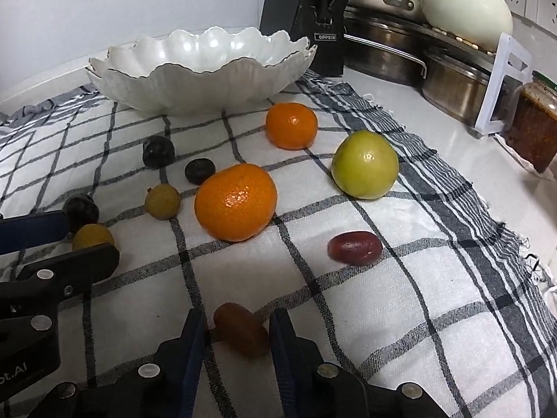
Q1. The larger at pixel 235,202 less wide than 0.019 metres?
A1. No

Q2. Which one's nearer, the larger at pixel 235,202 or the smaller at pixel 291,125?
A2. larger

